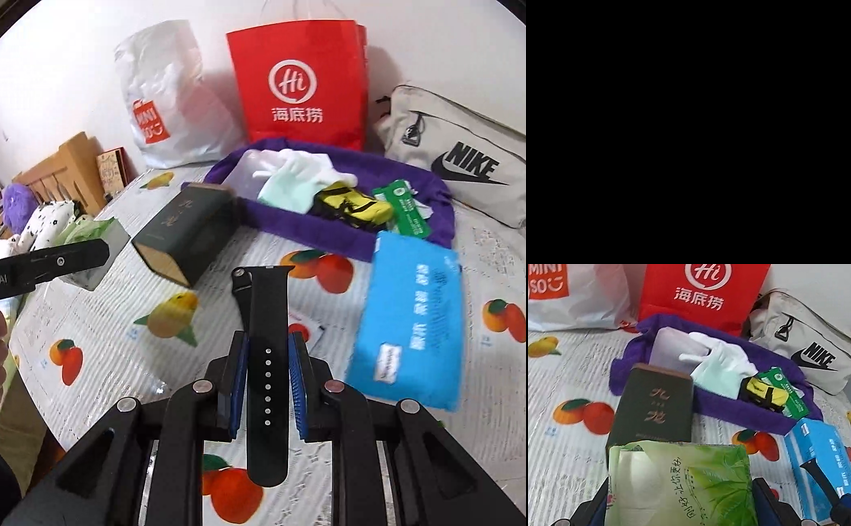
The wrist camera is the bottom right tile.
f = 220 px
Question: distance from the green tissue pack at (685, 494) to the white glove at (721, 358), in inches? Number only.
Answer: 11.2

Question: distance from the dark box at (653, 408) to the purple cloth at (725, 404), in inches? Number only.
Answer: 4.9

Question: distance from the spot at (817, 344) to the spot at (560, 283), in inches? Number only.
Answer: 21.4

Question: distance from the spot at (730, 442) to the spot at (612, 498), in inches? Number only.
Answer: 9.3

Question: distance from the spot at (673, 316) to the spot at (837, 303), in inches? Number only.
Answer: 21.2

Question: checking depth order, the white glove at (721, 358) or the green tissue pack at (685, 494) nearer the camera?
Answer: green tissue pack

